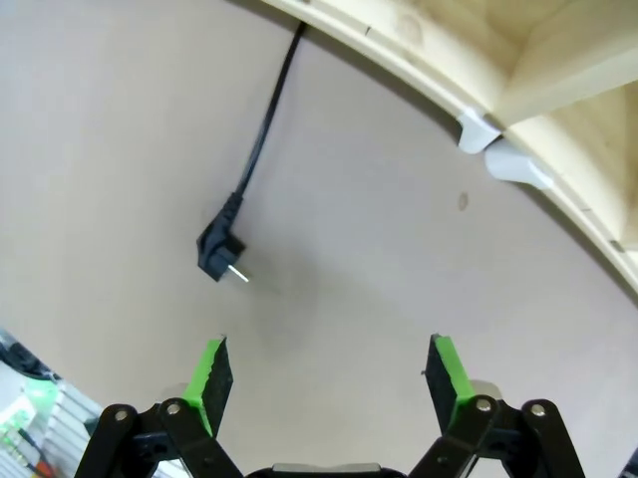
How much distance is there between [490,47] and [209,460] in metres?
0.321

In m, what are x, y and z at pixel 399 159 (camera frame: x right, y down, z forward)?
(0.070, -0.077, 0.308)

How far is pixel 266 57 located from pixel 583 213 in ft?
1.074

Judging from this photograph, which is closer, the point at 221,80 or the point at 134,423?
the point at 134,423

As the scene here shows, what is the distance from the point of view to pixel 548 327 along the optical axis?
33.7 cm

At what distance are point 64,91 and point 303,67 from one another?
0.240 metres

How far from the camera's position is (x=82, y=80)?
27.2 cm

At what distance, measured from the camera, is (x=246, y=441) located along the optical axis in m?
0.306

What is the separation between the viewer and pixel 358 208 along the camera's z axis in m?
0.307

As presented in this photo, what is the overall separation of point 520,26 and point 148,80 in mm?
344

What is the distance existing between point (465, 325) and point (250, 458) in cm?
24.7

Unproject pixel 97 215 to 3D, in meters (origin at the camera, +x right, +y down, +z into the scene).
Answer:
(-0.200, -0.028, 0.281)

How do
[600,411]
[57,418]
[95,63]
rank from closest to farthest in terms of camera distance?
[95,63] → [600,411] → [57,418]

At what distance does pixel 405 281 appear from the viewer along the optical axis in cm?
31.4

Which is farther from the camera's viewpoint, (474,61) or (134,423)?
(474,61)

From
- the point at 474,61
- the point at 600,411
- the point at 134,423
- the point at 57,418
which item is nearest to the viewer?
the point at 134,423

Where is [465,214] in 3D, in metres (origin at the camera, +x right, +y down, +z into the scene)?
(0.136, -0.030, 0.318)

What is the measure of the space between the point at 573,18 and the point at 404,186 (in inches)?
8.19

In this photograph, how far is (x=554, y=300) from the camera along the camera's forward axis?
336 millimetres

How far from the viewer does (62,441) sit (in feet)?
1.363

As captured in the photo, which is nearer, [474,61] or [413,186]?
[474,61]

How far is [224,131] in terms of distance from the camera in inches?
11.46

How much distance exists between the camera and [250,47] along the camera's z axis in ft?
0.948
